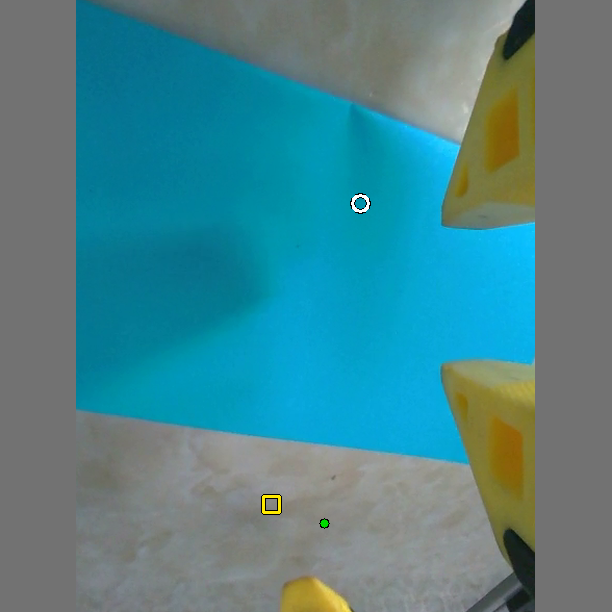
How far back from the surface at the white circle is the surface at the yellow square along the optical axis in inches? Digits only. 4.7
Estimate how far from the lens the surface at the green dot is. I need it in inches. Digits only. 10.3
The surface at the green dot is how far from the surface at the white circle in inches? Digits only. 8.7
